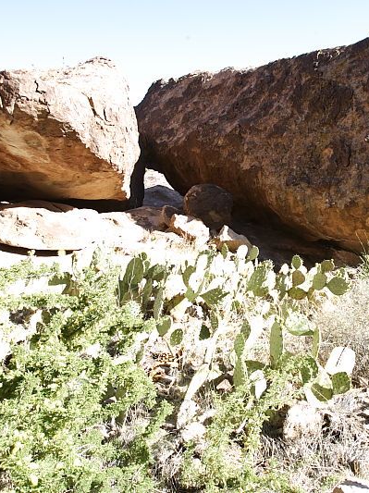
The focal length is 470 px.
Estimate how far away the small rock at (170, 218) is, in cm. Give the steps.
Edge pixels: (168, 205), (168, 227)
True size ≈ 24.5 cm
Size in the image = 227 − 205 = 22 px
Depth = focal length × true size ÷ size in the image = 470 × 24.5 ÷ 22 = 523.4 cm
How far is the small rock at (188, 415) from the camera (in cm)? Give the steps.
Edge pixels: (190, 400), (179, 428)
True size ≈ 14.7 cm
Size in the image = √((190 − 179)² + (428 − 400)²) = 30 px
Depth = focal length × true size ÷ size in the image = 470 × 14.7 ÷ 30 = 230.3 cm
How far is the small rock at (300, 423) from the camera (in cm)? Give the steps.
Edge pixels: (283, 422), (323, 422)
True size ≈ 19.3 cm
Size in the image = 323 − 283 = 40 px
Depth = focal length × true size ÷ size in the image = 470 × 19.3 ÷ 40 = 226.8 cm
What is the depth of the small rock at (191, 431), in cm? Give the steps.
Edge pixels: (180, 431), (205, 431)
True size ≈ 11.4 cm
Size in the image = 205 − 180 = 25 px
Depth = focal length × true size ÷ size in the image = 470 × 11.4 ÷ 25 = 214.3 cm
